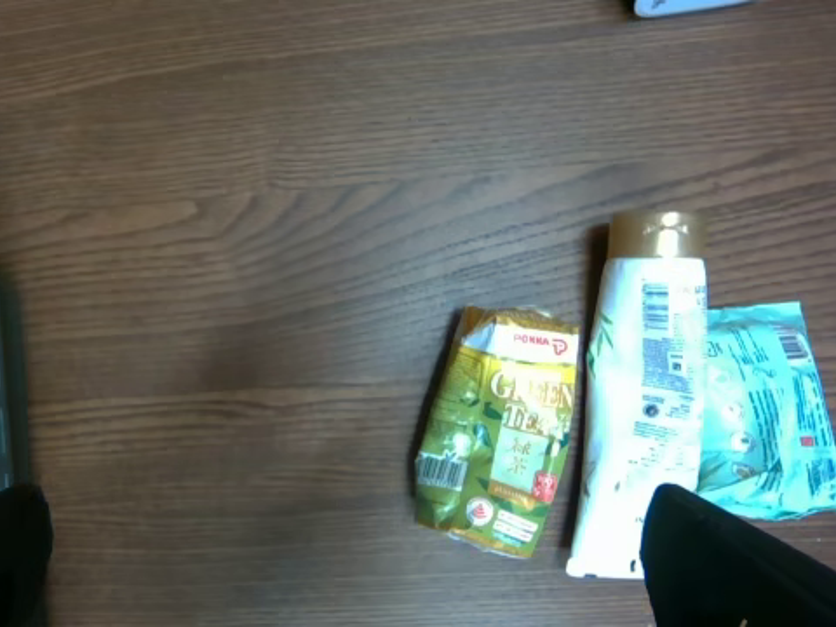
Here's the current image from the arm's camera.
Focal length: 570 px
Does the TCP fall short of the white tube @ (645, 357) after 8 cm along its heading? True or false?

True.

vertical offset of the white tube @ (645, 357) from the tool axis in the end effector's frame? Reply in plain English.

You'd move 8.5 cm down.

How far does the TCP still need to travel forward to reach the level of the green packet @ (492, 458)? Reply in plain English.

Looks like 17.4 cm.

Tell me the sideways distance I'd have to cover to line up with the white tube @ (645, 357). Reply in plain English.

It's 17.0 cm right.

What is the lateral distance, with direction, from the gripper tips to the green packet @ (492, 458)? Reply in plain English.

8.6 cm right, more or less.

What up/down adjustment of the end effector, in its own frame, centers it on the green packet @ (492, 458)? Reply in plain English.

Move 13.5 cm down.

